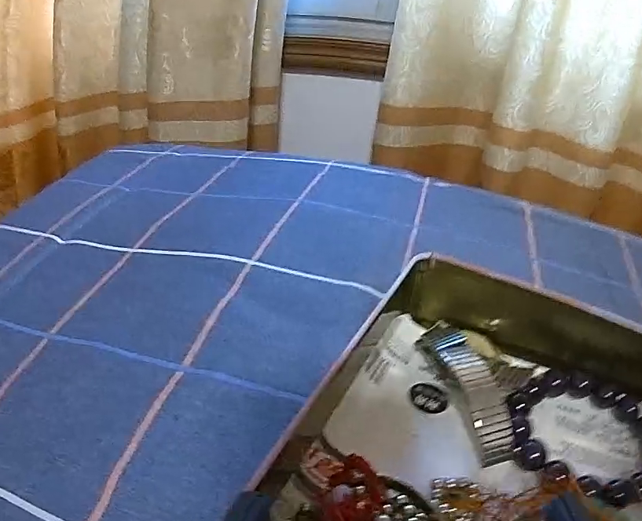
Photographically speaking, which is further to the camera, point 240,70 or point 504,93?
point 240,70

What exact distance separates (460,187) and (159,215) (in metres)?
0.259

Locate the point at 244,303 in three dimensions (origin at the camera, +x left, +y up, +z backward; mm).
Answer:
(41, -22, -259)

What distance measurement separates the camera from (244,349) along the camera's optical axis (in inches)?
8.96

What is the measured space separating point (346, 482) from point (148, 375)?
0.110 metres

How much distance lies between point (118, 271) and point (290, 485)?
0.192m

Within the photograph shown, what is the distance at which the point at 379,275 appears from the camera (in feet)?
0.955

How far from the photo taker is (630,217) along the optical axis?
0.721 meters

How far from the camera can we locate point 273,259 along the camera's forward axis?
0.297 metres

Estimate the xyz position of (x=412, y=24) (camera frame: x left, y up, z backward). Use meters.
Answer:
(-0.114, 0.348, -0.633)

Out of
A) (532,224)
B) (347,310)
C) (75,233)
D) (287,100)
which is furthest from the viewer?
(287,100)

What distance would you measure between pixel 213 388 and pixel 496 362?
0.438 feet

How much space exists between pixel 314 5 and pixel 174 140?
0.356 metres

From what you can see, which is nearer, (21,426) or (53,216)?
(21,426)

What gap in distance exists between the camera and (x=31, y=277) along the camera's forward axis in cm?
28.2

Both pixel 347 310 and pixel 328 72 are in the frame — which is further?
pixel 328 72

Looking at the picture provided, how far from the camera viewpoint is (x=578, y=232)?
375mm

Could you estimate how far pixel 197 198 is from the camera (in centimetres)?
37.7

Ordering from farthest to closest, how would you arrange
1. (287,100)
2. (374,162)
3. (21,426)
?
(287,100), (374,162), (21,426)

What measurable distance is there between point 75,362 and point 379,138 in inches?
23.83

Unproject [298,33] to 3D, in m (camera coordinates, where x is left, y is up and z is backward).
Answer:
(0.054, 0.416, -0.810)

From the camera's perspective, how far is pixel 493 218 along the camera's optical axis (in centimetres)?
37.5

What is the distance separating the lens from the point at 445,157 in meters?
0.770
